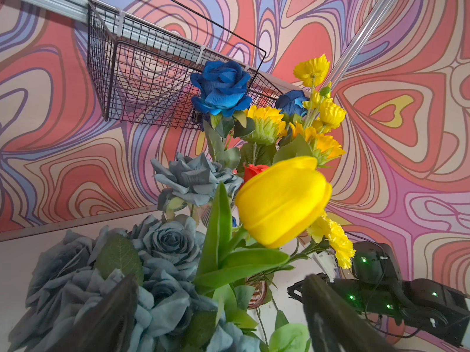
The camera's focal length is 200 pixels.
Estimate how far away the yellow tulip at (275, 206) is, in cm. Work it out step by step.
Physical size ~ 4.1 cm
Edges: (243, 226), (324, 176)
Size in the image = sqrt((324 - 243)**2 + (226 - 176)**2) = 95 px
Distance from the camera = focal length * physical size / size in the image = 200 * 4.1 / 95 = 8.6 cm
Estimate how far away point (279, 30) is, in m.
0.52
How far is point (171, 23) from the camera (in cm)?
38.6
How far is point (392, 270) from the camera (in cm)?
36.5
